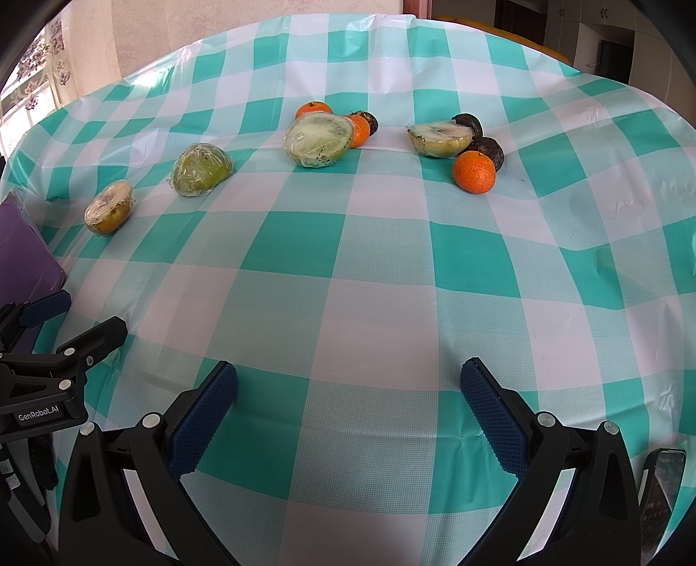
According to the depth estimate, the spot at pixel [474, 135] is 20.6 centimetres from the camera.
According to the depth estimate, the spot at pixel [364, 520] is 7.7 centimetres from the camera.
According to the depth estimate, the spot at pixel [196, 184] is 19.8 centimetres from the camera.
